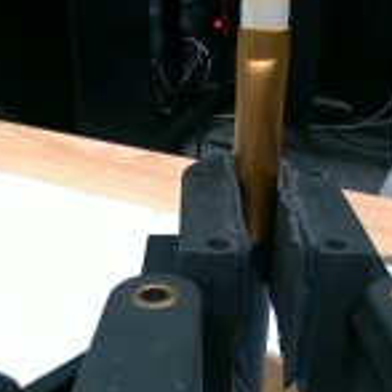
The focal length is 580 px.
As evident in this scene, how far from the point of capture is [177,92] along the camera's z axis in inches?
72.92

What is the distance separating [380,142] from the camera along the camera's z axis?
6.392ft

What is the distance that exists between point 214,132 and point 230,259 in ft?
6.101

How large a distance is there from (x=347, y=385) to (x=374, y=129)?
205.6 centimetres

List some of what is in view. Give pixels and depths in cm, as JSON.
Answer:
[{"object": "makeup brush", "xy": [259, 67], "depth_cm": 9.4}]

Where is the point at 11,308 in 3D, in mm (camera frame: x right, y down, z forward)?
(-94, 57, 298)

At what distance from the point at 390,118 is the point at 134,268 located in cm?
181.6

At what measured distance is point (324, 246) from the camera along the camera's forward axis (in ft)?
0.254

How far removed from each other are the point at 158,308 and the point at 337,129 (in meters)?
2.040

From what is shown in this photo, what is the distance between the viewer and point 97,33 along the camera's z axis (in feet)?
4.695

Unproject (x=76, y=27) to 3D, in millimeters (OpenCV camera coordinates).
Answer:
(-288, -404, 1388)

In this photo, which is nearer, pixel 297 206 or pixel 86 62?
pixel 297 206

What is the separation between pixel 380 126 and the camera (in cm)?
201.2

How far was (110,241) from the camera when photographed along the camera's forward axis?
34.4 cm

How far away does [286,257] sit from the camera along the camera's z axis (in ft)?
0.294

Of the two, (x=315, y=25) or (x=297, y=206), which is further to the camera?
(x=315, y=25)

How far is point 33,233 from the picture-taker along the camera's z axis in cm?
35.3

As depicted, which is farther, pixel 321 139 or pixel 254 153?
pixel 321 139
